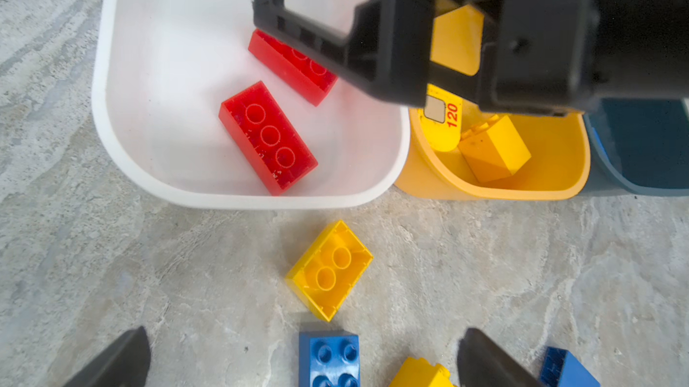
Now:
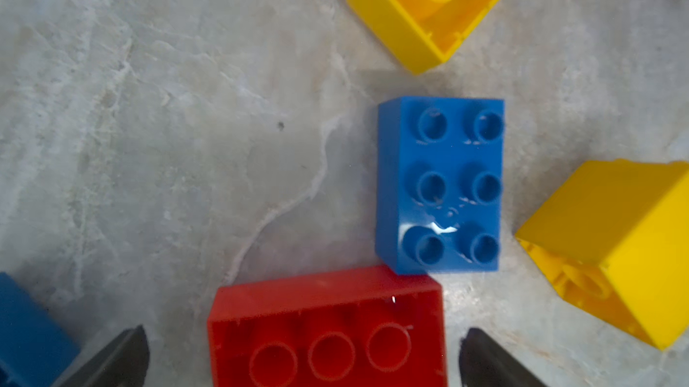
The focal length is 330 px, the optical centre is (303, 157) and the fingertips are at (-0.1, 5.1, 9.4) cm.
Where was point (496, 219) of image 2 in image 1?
out of view
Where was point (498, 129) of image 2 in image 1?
[355, 355]
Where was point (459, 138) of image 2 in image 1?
[337, 360]
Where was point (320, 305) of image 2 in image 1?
out of view
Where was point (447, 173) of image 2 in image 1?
[332, 380]
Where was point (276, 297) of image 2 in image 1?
out of view
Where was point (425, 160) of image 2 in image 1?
[322, 373]
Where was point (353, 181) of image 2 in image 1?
[285, 381]
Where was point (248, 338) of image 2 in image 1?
out of view
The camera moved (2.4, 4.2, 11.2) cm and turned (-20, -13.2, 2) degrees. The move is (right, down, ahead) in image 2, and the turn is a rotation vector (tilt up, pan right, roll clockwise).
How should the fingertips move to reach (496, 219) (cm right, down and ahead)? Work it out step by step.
Same point in image 1: out of view, so can't triangulate
Depth by eye ≈ 9.7 cm
Right of the camera = (x − centre x) × depth ÷ focal length = (496 − 303) × 9.7 ÷ 330 = 5.7 cm
Down from the camera = (y − centre y) × depth ÷ focal length = (219 − 157) × 9.7 ÷ 330 = 1.8 cm
Offset = (right, down, depth) − fingertips = (5.7, 1.8, 9.7) − (-0.1, 5.1, 9.4) = (5.8, -3.3, 0.3) cm
Between the fingers? no
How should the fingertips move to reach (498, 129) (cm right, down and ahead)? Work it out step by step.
Same point in image 1: (355, 355)
Lens distortion: small, but non-square pixels can throw off triangulation
Depth by eye ≈ 9.3 cm
Right of the camera = (x − centre x) × depth ÷ focal length = (498 − 303) × 9.3 ÷ 330 = 5.5 cm
Down from the camera = (y − centre y) × depth ÷ focal length = (129 − 157) × 9.3 ÷ 330 = -0.8 cm
Offset = (right, down, depth) − fingertips = (5.5, -0.8, 9.3) − (-0.1, 5.1, 9.4) = (5.6, -5.9, -0.1) cm
Between the fingers? no
